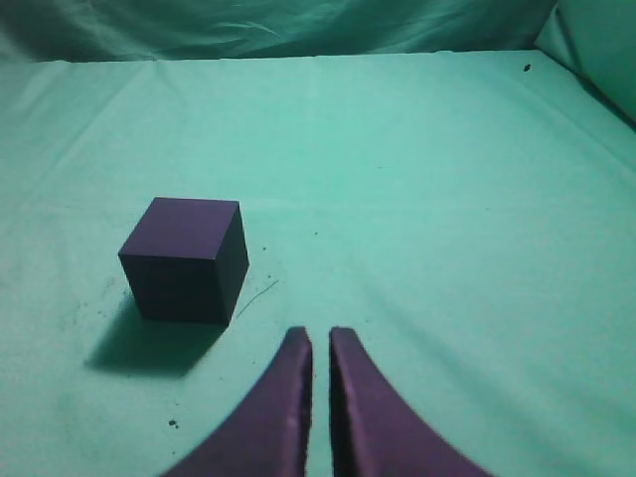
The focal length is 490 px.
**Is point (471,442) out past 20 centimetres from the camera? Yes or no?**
Yes.

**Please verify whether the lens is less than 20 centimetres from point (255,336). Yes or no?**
No.

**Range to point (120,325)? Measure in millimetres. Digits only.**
305

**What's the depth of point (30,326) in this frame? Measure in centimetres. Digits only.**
30.8

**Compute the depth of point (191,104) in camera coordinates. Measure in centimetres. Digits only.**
56.0

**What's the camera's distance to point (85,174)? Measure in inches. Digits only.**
17.7

